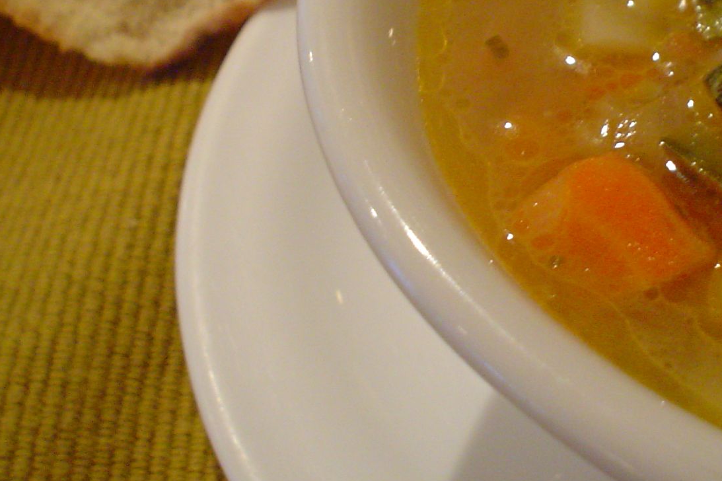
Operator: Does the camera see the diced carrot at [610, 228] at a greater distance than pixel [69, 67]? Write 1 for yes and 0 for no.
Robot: 0
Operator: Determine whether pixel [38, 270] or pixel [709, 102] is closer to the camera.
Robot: pixel [709, 102]
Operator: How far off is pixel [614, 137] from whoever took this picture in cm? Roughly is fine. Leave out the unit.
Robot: 14
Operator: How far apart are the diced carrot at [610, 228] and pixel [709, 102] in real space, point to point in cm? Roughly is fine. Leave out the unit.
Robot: 2
